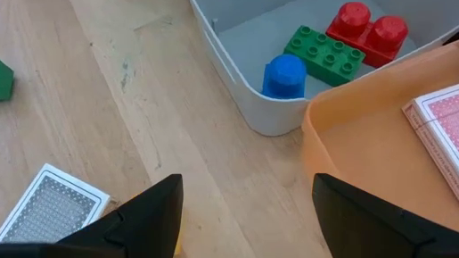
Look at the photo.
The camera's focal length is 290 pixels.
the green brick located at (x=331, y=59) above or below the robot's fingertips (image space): Above.
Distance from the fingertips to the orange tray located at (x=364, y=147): 168 mm.
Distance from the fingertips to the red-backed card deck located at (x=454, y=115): 210 mm.
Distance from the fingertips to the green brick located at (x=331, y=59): 185 mm.
